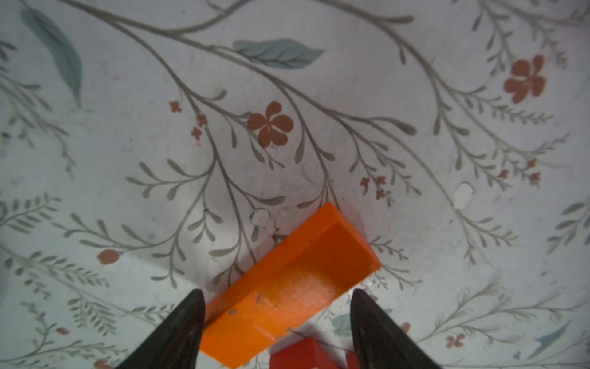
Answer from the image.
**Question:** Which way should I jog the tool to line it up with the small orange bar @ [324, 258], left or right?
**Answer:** Right.

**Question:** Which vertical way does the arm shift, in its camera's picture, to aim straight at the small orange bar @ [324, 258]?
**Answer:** Up.

